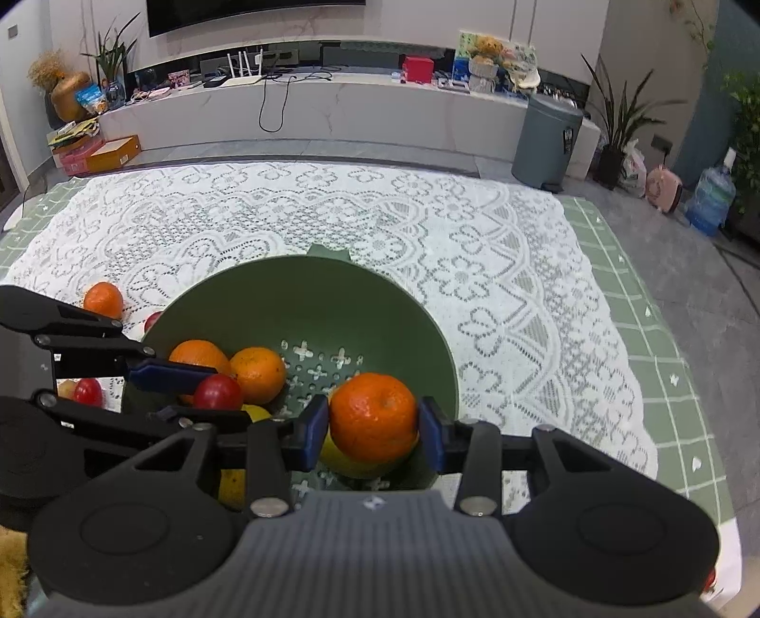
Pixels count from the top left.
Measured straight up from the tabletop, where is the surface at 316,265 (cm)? Approximately 7.7 centimetres.
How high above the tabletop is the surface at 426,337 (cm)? Approximately 7.3 centimetres.
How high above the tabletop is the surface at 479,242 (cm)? Approximately 0.0 centimetres.
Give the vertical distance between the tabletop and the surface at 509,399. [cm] Approximately 0.0 centimetres.
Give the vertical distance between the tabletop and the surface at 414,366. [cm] Approximately 5.2 centimetres.
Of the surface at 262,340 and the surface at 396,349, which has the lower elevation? The surface at 262,340.
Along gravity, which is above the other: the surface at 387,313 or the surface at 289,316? The surface at 387,313.
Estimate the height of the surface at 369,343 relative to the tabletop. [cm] Approximately 3.0 centimetres.
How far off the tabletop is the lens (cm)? Approximately 24.6 centimetres.
